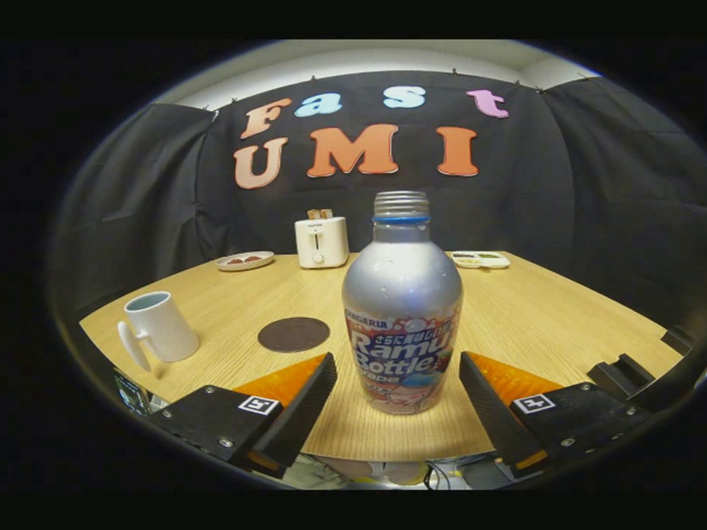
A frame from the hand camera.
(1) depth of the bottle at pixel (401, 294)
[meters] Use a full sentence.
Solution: From the viewpoint of this photo, the bottle at pixel (401, 294) is 0.103 m away.
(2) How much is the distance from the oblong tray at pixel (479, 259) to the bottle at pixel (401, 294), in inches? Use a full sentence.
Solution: The segment joining the oblong tray at pixel (479, 259) and the bottle at pixel (401, 294) has a length of 21.2 in.
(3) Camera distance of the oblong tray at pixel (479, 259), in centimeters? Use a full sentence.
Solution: The z-distance from the camera to the oblong tray at pixel (479, 259) is 55.2 cm.
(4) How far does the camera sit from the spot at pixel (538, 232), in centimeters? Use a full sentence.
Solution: Seen from the camera, the spot at pixel (538, 232) lies at a depth of 67.5 cm.
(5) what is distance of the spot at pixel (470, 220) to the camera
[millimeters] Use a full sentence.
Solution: The camera is separated from the spot at pixel (470, 220) by 735 mm.
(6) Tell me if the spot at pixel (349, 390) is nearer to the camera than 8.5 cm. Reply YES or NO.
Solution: NO
